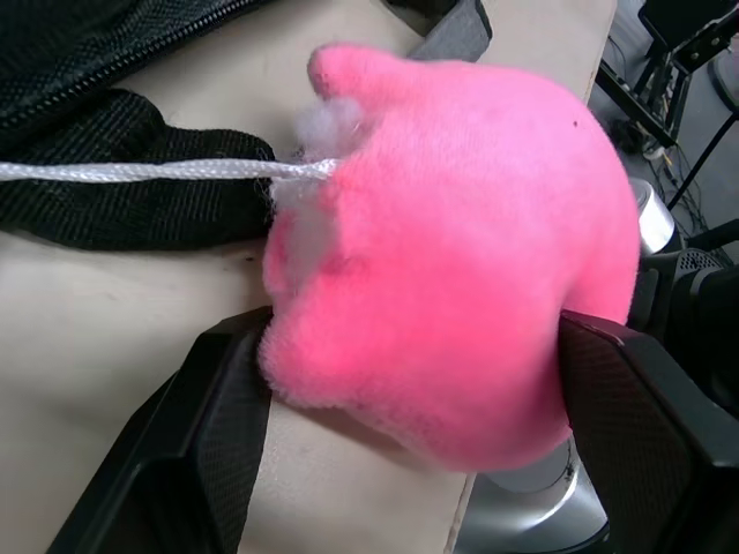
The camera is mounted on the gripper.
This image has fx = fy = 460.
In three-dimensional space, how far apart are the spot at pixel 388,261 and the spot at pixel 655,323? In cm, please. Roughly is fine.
About 24 centimeters.
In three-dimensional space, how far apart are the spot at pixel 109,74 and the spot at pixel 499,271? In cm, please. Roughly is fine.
About 8 centimeters.
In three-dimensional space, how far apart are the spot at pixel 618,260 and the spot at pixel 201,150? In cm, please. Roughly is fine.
About 9 centimeters.
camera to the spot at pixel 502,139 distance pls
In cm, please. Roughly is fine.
About 8 centimeters.
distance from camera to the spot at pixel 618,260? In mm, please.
About 99 millimeters.
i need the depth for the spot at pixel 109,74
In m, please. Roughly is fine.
About 0.08 meters.
